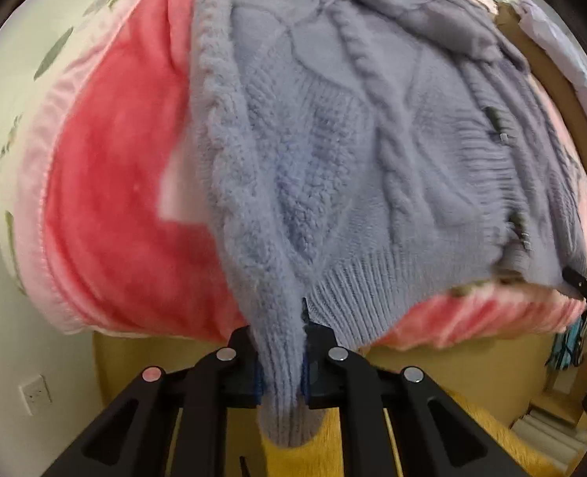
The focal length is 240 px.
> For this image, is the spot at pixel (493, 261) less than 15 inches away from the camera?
Yes
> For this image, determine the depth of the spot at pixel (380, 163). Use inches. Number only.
5.3
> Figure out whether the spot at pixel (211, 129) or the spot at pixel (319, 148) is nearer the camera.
spot at pixel (211, 129)
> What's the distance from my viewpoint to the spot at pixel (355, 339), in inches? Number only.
5.2
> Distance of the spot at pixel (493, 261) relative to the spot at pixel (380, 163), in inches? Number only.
5.5
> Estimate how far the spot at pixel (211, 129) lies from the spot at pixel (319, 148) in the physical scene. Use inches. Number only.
2.3
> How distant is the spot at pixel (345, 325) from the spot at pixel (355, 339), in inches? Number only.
0.5
